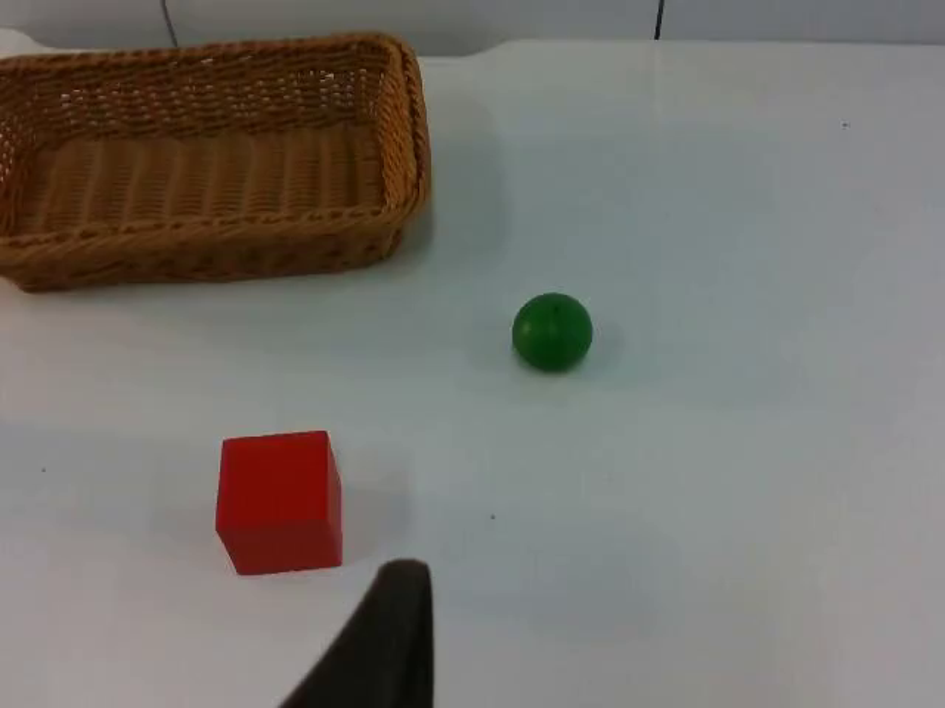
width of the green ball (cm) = 4
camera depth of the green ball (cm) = 48
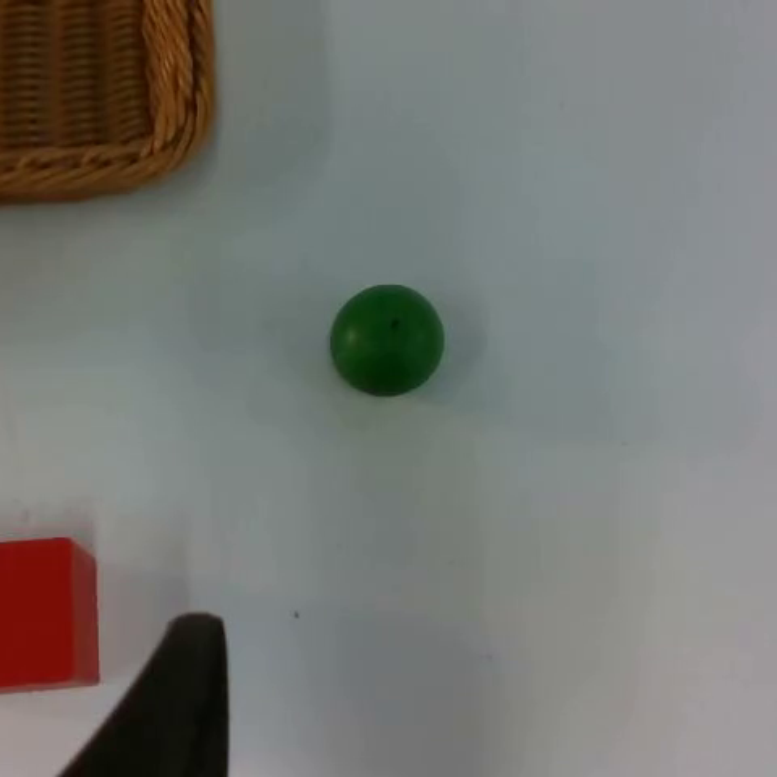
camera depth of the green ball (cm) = 37
